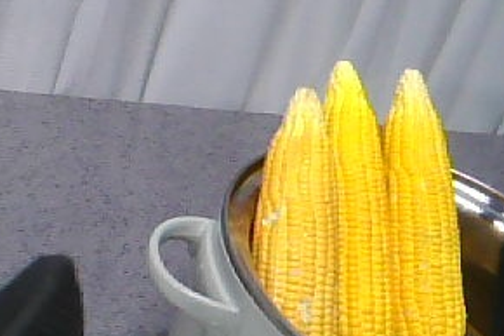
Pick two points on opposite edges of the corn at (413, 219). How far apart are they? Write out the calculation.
Physical size ≈ 4.1 cm
Endpoints: (389, 221), (455, 218)
Size in pixels = √((455 − 389)² + (221 − 218)²) = 66 px
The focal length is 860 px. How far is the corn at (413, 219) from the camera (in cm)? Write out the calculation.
Depth = focal length × physical size ÷ size in pixels = 860 × 4.1 ÷ 66 = 53.4 cm
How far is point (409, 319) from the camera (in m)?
0.496
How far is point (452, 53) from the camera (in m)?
0.932
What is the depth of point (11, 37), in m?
0.762
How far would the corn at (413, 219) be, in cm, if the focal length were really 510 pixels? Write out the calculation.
Depth = focal length × physical size ÷ size in pixels = 510 × 4.1 ÷ 66 = 31.7 cm
